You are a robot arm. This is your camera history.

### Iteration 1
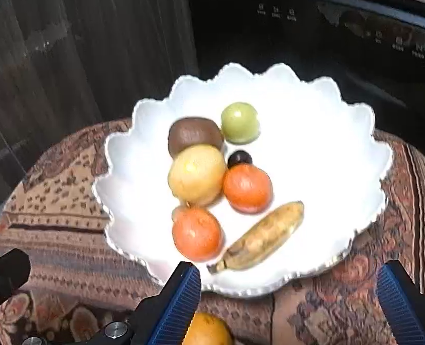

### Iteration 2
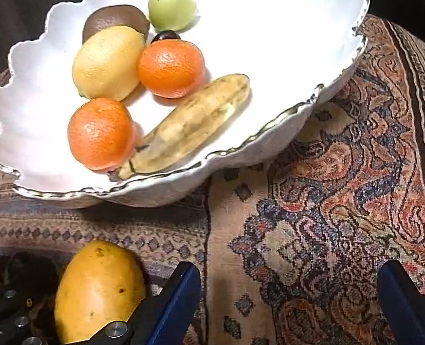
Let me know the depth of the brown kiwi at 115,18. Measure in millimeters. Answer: 240 mm
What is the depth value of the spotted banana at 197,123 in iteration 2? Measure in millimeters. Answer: 179 mm
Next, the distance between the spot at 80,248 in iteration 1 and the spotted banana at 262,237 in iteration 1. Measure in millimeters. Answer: 206 mm
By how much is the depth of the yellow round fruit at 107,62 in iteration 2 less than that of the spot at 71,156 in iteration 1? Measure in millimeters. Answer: 234 mm
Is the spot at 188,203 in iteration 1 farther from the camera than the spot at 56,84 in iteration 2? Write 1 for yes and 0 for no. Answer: 1
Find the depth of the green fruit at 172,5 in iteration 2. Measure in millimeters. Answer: 260 mm
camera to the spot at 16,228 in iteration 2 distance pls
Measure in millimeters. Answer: 209 mm
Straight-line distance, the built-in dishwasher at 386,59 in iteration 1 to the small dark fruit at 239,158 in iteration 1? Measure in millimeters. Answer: 237 mm
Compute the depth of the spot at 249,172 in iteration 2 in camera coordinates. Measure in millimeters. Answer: 189 mm
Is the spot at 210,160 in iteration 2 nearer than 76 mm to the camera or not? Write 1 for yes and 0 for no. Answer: 0
